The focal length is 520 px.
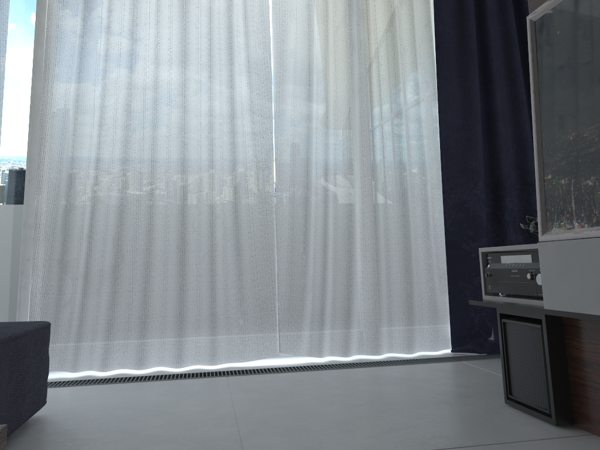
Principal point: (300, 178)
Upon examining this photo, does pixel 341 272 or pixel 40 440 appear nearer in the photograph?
pixel 40 440

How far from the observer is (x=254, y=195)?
2.58 metres

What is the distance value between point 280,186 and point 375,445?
4.82 ft

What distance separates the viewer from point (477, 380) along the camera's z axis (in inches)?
79.0

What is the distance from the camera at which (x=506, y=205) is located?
278 centimetres

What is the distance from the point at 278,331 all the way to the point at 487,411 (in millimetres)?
1118

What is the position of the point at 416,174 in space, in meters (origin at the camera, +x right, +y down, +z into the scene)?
(0.62, -0.02, 2.77)

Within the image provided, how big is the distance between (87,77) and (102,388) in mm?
1417

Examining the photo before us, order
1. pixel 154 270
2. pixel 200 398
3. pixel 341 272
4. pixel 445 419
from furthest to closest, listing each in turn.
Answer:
pixel 341 272 → pixel 154 270 → pixel 200 398 → pixel 445 419

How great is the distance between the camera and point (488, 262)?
1880 mm

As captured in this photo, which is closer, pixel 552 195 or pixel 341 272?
pixel 552 195

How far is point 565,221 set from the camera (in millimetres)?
1408

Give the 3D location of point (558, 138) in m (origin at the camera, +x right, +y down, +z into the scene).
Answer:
(0.73, -0.11, 1.46)

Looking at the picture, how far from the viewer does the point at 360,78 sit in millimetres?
2815

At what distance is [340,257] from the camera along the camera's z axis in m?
2.61

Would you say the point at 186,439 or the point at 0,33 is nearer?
the point at 186,439

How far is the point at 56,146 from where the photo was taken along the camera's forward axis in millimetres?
2466

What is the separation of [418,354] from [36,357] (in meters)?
1.79

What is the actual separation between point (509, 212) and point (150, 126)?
1.92 m

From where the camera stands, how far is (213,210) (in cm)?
251

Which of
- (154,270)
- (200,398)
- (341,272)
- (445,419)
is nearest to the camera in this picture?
(445,419)

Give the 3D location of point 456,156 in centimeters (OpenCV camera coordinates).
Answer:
(85, -12, 280)

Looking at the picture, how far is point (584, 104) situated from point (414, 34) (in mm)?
1637
